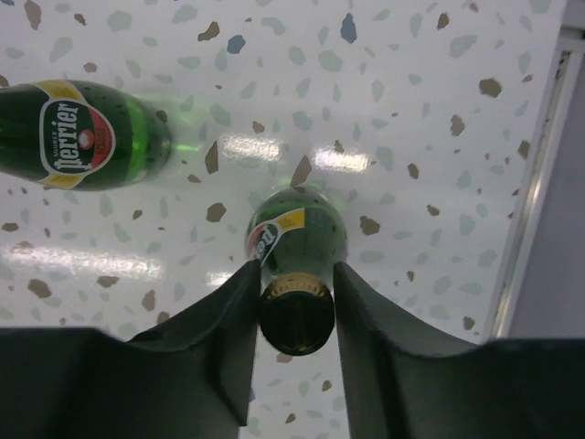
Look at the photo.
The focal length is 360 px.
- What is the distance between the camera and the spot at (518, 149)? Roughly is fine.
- 0.30m
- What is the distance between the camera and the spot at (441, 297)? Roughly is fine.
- 0.32m
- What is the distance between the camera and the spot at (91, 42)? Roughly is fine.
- 0.28m
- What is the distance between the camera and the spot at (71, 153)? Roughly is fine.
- 0.18m
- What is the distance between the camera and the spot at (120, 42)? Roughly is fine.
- 0.28m
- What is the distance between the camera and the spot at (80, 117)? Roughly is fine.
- 0.18m
